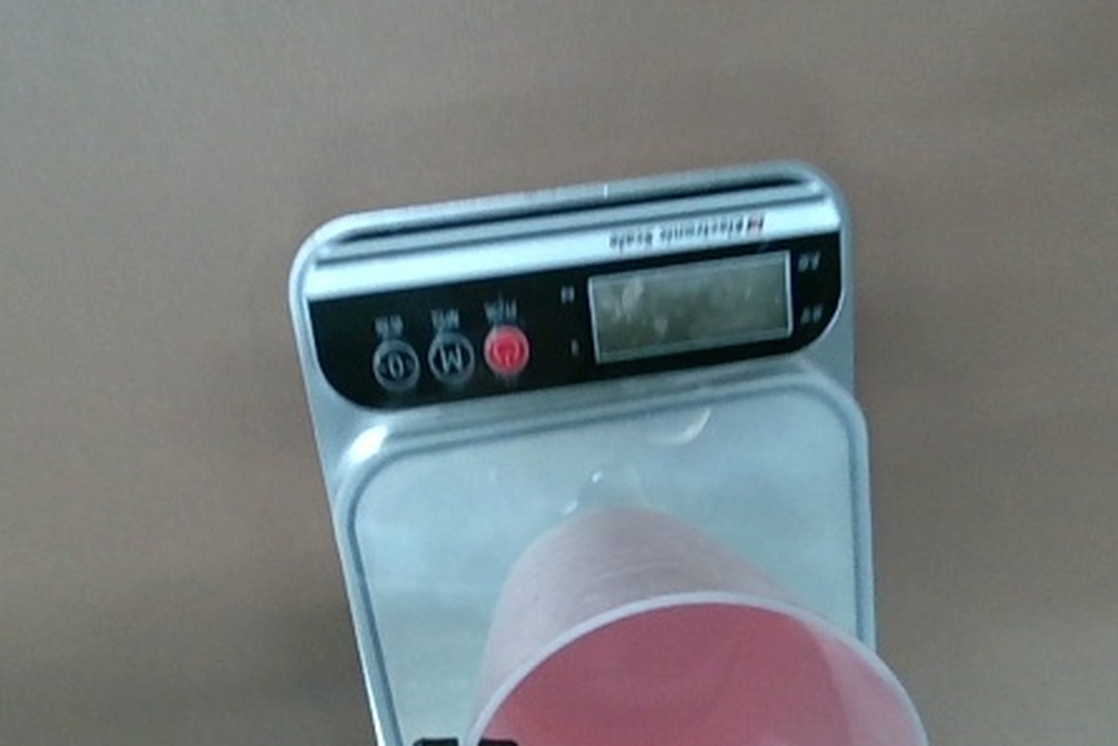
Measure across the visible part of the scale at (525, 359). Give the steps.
Actual span ≈ 14.3 cm
Edge pixels: (333, 514), (860, 411)
Span in pixels = √((860 − 333)² + (514 − 411)²) = 537 px
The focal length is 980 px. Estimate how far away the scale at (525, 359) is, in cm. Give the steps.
Distance from the camera = focal length × actual span ÷ span in pixels = 980 × 14.3 ÷ 537 = 26.1 cm
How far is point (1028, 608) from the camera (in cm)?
32.0
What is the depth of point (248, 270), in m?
0.260
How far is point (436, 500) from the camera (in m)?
0.256
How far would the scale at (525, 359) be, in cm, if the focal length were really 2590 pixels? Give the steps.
Distance from the camera = focal length × actual span ÷ span in pixels = 2590 × 14.3 ÷ 537 = 69.0 cm
